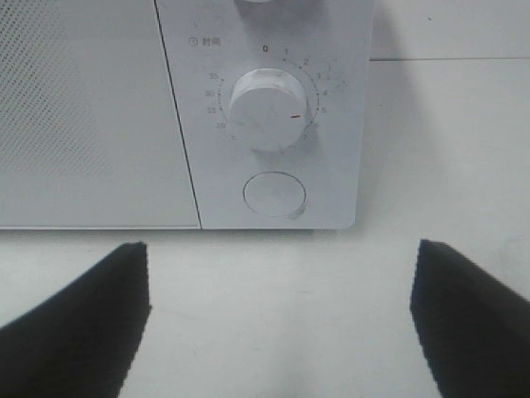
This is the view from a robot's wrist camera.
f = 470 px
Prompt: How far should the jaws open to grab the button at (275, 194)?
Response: roughly 3.5 centimeters

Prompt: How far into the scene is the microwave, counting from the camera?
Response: roughly 22.9 centimeters

